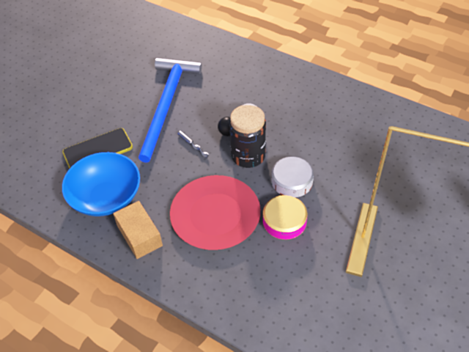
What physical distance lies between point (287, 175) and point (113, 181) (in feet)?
1.189

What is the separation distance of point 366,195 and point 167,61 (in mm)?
579

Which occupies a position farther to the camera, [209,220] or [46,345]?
[46,345]

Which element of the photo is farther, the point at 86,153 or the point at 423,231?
the point at 86,153

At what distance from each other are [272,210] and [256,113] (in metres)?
0.196

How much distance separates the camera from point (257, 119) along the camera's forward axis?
118.4 cm

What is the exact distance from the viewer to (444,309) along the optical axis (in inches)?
41.60

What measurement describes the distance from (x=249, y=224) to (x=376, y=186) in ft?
0.890

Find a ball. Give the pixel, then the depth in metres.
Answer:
(224, 126), 1.294 metres

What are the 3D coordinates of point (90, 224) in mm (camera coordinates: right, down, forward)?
(-286, 95, 1192)

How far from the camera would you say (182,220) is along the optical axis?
117.8 centimetres

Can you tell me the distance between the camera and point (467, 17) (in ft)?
9.215

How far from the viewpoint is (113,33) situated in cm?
155.9

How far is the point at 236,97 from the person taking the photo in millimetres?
1399

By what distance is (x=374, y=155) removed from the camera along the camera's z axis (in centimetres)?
127.8

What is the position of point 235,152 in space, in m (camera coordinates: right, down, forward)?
(0.002, -0.049, 1.237)

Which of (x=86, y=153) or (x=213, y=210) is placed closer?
(x=213, y=210)

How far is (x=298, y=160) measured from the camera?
123.0 centimetres
